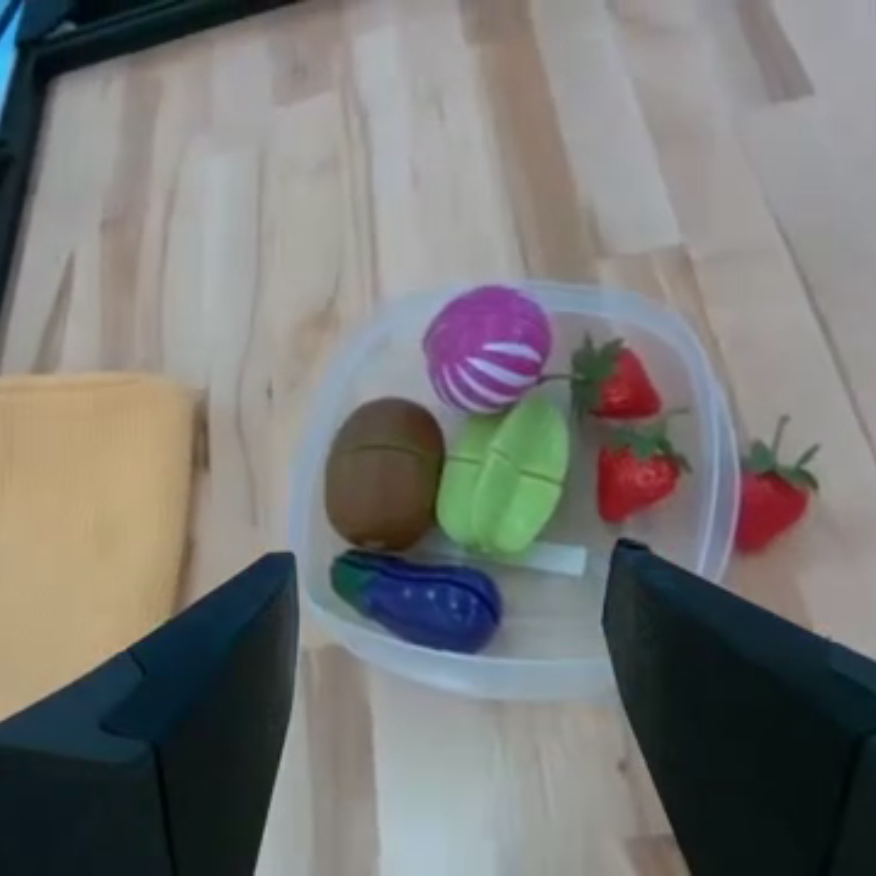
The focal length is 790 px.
Input: Camera distance of the container located at (x=514, y=677)? A rough figure will do. Say it as you would aloud.
Output: two hundred seventy millimetres
Input: What translation, sideways and vertical only, points the jaws at the container located at (x=514, y=677)? A rough figure will do. Say it as you would aloud.
Output: right: thirty-eight millimetres, then down: one hundred twelve millimetres
Input: Vertical offset of the dark purple eggplant located at (x=431, y=604) w.r.t. gripper axis, gripper frame. A rough figure will do. Say it as you would aloud.
Output: down: one hundred five millimetres
Input: Is the brown fruit located at (x=390, y=446) less than 390 millimetres from the gripper's fingertips? Yes or no?
Output: yes
Input: Suppose you drive the end effector forward by 200 millimetres. Would you still come up short of the dark purple eggplant located at (x=431, y=604)? Yes or no?
Output: no
Input: Is the target, the orange cloth located at (x=59, y=451), left or right of where the fingers are?
Output: left
Input: How far in the gripper's pointing direction does the orange cloth located at (x=59, y=451) lie beyond the fingertips? A rough figure will do. Say it as you would aloud.
Output: two hundred seventy-one millimetres
